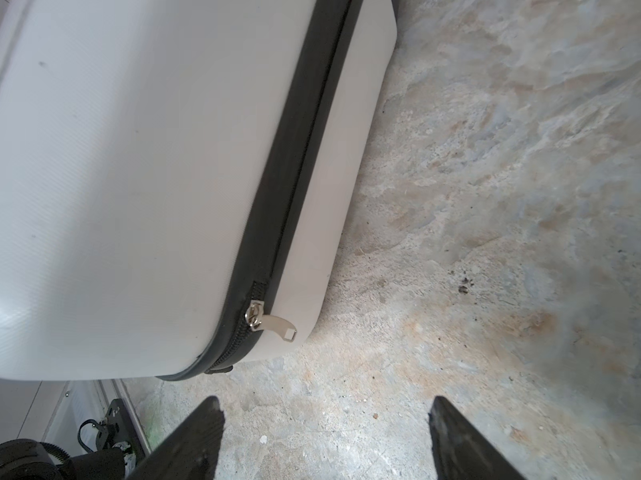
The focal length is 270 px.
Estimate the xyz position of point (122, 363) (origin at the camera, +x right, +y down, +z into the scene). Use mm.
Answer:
(-84, 49, 111)

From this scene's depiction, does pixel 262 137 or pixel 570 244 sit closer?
pixel 262 137

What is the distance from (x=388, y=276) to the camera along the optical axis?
22.8cm

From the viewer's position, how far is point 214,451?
0.080 meters

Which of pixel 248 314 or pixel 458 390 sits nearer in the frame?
pixel 248 314

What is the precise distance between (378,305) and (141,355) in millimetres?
168

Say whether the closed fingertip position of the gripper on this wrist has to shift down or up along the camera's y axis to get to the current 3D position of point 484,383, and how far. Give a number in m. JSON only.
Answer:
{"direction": "down", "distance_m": 0.030}

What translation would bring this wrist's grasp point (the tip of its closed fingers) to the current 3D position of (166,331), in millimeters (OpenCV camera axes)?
(-67, -18, 27)

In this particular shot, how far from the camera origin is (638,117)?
17.0 cm

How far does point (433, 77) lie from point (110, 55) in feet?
0.843

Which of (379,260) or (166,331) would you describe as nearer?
(166,331)

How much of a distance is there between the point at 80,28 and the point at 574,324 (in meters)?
0.255

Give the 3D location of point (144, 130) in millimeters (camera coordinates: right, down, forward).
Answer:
(-59, -34, 92)

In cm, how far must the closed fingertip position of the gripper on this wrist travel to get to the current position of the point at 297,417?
17.5

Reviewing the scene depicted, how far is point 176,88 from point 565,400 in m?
0.236

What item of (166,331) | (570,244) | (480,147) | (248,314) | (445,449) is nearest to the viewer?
(445,449)

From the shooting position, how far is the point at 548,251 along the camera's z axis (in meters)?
0.172

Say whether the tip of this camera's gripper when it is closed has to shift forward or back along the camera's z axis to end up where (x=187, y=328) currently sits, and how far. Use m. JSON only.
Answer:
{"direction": "forward", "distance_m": 0.033}

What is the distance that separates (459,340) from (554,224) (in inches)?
3.63

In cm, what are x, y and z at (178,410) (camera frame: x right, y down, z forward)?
(-17.7, 20.0, 32.4)

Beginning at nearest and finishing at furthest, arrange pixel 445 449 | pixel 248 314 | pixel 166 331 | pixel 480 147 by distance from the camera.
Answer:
1. pixel 445 449
2. pixel 166 331
3. pixel 248 314
4. pixel 480 147

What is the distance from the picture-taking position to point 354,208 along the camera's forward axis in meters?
0.269

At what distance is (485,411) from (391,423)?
6.4cm

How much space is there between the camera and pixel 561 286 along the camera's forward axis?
6.41 inches

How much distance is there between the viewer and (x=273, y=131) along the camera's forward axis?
13.6 cm

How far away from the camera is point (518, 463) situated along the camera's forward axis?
0.147 m

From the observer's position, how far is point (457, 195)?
8.45 inches
